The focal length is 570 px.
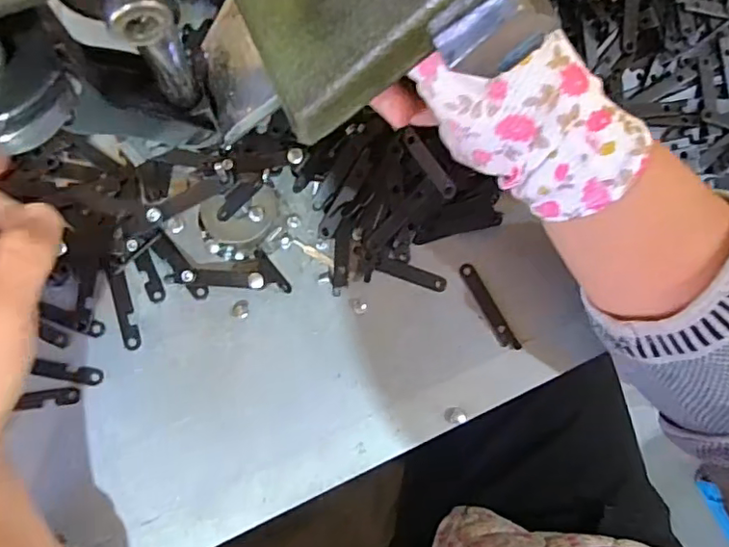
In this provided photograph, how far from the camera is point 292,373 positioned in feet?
0.994

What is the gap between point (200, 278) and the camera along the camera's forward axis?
30.1 cm

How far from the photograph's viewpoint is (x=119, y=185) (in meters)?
0.308

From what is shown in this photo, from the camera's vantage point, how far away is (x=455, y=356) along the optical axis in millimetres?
310

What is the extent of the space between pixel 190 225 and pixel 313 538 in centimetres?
37.9

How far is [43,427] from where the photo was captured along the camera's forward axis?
28.9 cm

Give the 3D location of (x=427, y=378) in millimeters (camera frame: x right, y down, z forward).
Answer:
(34, 57, 307)

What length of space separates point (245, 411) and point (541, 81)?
0.212 meters

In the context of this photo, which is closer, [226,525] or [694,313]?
[694,313]

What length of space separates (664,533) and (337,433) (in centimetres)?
33.8

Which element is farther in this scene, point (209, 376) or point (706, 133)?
point (706, 133)

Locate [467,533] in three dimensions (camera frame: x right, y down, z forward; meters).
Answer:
(0.073, 0.186, 0.406)

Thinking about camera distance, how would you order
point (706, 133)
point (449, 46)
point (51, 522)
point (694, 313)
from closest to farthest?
point (449, 46)
point (694, 313)
point (51, 522)
point (706, 133)

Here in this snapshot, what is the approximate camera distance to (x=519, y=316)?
31.6cm

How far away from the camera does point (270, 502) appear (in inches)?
11.43

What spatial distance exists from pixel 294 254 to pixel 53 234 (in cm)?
11.7

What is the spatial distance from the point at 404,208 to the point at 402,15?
18.9 centimetres

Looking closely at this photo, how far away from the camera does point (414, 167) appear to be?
0.313 m

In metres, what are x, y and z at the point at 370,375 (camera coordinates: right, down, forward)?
(0.003, 0.054, 0.304)

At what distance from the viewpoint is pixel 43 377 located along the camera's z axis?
0.949 feet

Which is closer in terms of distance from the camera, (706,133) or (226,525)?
(226,525)

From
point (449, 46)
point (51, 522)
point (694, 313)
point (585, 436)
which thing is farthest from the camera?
point (585, 436)

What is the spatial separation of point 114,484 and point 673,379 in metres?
0.277
